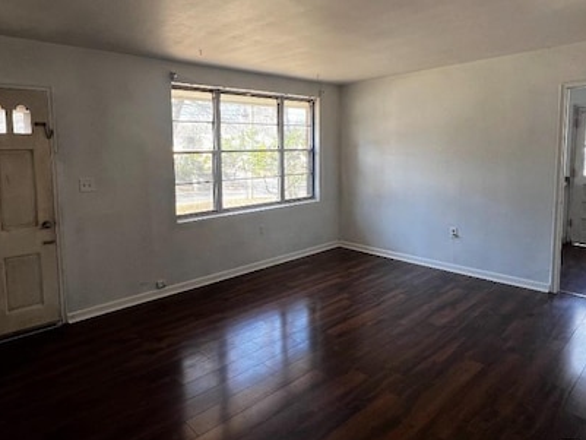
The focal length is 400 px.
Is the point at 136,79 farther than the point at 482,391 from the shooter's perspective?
Yes

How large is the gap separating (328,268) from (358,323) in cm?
155

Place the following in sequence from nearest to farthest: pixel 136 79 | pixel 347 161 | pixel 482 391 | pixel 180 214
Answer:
1. pixel 482 391
2. pixel 136 79
3. pixel 180 214
4. pixel 347 161

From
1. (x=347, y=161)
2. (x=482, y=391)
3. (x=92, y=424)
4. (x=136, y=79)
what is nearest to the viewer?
(x=92, y=424)

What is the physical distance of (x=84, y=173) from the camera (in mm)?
3329

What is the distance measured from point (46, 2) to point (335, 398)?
297 cm

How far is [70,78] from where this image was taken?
3.14m

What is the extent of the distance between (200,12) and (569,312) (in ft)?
13.1

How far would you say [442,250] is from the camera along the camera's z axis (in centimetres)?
515

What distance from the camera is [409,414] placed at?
2.48m

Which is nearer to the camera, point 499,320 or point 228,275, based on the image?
point 499,320

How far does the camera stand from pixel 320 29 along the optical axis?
9.93 ft

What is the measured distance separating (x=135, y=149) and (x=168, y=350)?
184 centimetres

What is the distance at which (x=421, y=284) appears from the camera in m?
4.63

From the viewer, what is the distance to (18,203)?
117 inches

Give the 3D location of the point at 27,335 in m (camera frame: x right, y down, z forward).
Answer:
(-2.18, 0.94, 3.13)

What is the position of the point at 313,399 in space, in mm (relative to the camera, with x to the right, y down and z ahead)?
(98, 1060, 2562)

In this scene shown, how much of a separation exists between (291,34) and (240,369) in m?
2.52

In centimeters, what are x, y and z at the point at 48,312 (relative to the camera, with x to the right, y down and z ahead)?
(-207, 77, 325)

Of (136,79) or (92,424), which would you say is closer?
(92,424)

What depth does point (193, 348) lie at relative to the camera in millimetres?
3067

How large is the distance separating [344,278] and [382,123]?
2.12 meters

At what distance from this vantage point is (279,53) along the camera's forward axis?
3699 millimetres
